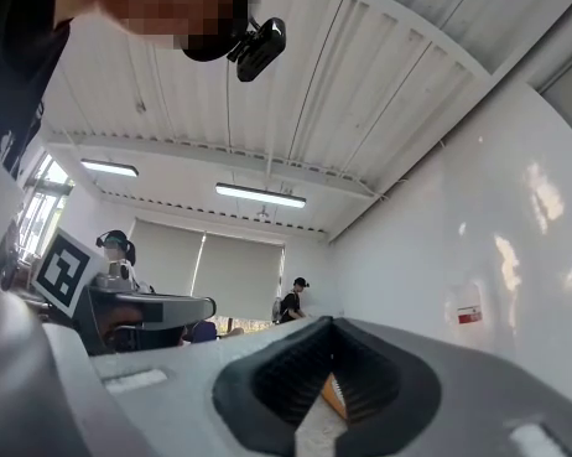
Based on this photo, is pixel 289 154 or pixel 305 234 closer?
pixel 289 154

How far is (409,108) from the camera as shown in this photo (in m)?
1.346

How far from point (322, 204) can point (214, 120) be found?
210.3 centimetres

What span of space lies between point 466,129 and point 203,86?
8.378 feet

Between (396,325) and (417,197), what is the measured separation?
150.8 centimetres

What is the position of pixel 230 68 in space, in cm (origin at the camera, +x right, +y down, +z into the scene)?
(-55.1, -137.3, 135.6)

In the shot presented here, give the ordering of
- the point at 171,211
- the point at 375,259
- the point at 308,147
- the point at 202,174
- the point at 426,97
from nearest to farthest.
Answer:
the point at 426,97, the point at 308,147, the point at 375,259, the point at 202,174, the point at 171,211

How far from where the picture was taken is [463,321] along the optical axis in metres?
0.788

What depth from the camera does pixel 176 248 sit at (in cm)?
396.4

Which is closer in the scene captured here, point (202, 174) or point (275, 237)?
point (202, 174)

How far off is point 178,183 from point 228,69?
7.552ft

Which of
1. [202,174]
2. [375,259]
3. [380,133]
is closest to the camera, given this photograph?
[380,133]

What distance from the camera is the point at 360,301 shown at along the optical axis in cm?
262.9

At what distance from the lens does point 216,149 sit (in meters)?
2.295

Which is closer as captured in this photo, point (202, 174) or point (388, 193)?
point (388, 193)

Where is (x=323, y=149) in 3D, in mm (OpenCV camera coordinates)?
(423, -946, 2080)

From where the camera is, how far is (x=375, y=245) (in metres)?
2.491

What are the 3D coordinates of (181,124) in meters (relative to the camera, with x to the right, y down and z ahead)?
(-1.272, -1.183, 1.974)

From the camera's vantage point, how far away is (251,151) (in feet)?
7.442

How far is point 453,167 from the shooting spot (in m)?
1.264

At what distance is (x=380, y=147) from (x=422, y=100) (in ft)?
2.343

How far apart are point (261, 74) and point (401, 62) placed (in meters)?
1.193

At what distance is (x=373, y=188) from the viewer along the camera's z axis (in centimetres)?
245.4
